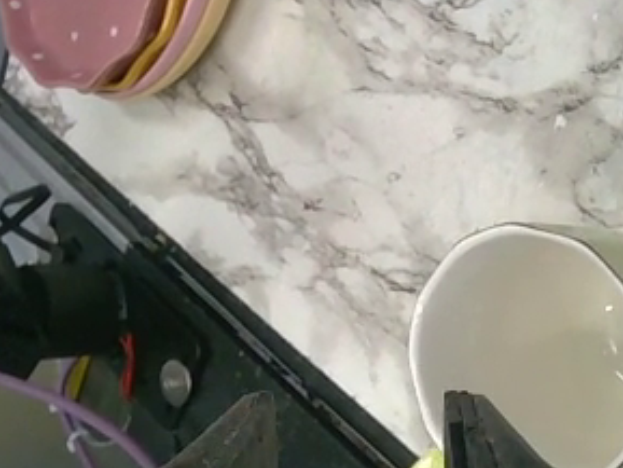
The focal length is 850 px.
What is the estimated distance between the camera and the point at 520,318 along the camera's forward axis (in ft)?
0.937

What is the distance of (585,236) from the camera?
9.20 inches

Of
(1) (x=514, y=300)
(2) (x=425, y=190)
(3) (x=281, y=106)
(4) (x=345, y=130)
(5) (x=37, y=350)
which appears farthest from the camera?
(5) (x=37, y=350)

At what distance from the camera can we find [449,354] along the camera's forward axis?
0.271 meters

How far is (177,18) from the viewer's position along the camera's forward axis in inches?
18.82

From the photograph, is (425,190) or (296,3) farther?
(296,3)

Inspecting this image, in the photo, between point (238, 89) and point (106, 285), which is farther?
point (106, 285)

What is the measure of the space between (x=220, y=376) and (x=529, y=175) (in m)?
0.242

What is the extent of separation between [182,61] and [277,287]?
142 millimetres

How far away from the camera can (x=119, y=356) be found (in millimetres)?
586

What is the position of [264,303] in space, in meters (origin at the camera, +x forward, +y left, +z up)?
(0.495, 0.027, -0.041)

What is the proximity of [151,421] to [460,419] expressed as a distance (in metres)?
0.470

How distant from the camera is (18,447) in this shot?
70.4cm

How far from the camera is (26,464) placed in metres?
0.692

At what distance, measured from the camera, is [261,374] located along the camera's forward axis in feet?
1.631

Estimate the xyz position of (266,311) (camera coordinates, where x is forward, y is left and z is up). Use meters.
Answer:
(0.494, 0.025, -0.045)

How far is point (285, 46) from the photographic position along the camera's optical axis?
0.484 meters

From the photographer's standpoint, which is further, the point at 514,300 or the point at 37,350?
the point at 37,350

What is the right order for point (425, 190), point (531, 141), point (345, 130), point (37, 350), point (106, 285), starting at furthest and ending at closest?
point (106, 285), point (37, 350), point (345, 130), point (425, 190), point (531, 141)

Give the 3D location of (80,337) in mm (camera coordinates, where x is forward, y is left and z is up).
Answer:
(553, 146, -67)

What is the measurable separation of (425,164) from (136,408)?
11.14 inches

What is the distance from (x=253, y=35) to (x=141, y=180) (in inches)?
5.45

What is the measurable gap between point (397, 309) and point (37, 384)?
31.6 centimetres
